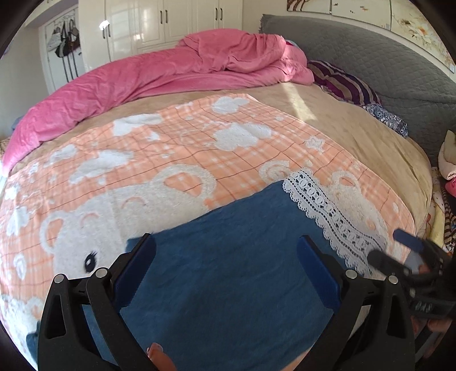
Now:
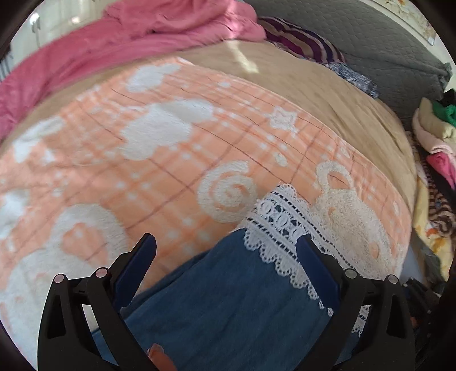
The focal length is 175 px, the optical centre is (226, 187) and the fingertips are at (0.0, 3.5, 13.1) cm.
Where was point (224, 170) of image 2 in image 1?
[275, 163]
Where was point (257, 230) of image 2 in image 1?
[289, 183]
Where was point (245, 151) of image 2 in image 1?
[288, 155]
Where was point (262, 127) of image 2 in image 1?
[300, 145]
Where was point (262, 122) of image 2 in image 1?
[301, 143]
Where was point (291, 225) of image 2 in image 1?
[308, 186]
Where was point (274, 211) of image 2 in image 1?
[299, 177]
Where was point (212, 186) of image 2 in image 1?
[267, 169]
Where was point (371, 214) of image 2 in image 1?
[372, 206]
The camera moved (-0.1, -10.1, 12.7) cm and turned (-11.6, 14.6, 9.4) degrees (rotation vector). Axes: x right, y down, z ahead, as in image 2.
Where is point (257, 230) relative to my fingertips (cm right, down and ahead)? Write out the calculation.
Match in image 1: (289, 183)
Lens distortion: small
Corrected for the turn = (289, 183) rotated by (11.6, -14.6, -9.4) degrees = (239, 142)
Parallax in y = 142 − 230 = -88 px
Pixels from centre = 142 − 187 = -45 px
Depth = (focal length × move down − pixels from centre × move ahead) / parallax = (175 × (-10.1) − (-45) × 12.7) / (-88) = (-1767.5 − (-571.5)) / (-88) = -1196 / (-88) = 13.6 cm
Right of the camera = (x − centre x) × depth / focal length = (257 − 226) × 13.6 / 175 = 2.4 cm
Down from the camera = (y − centre y) × depth / focal length = (230 − 187) × 13.6 / 175 = 3.3 cm
Offset = (right, down, depth) − fingertips = (2.4, 3.3, 13.6) − (0.0, 3.5, 13.1) = (2.4, -0.2, 0.5) cm
Is that point where the fingertips would close? maybe
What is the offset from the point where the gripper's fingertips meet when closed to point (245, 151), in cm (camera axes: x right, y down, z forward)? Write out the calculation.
Match in image 1: (288, 155)
Lens distortion: too large to triangulate
Depth by eye ≈ 20.5 cm
Right of the camera ≈ 2.2 cm
Down from the camera ≈ -4.4 cm
Offset = (right, down, depth) − fingertips = (2.2, -4.4, 20.5) − (0.0, 3.5, 13.1) = (2.2, -7.9, 7.4) cm
Is that point where the fingertips would close? no
